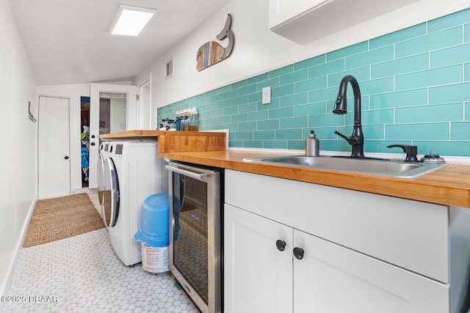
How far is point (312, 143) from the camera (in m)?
1.274
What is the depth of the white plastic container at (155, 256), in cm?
167.4
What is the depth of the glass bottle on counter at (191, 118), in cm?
256.6
